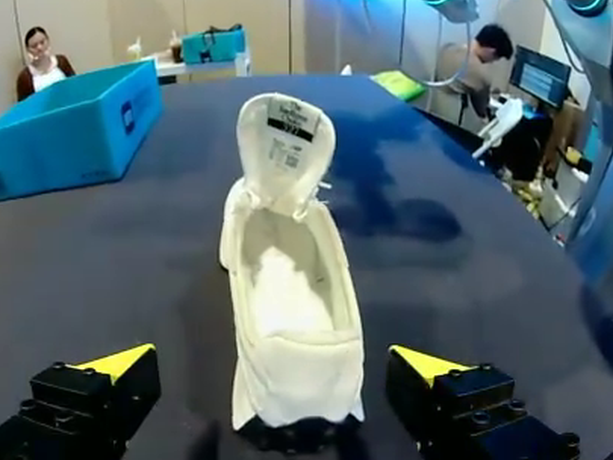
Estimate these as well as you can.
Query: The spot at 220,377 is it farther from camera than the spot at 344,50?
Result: No
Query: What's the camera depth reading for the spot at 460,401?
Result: ~6.2 cm
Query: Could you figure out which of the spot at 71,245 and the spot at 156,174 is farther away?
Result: The spot at 156,174
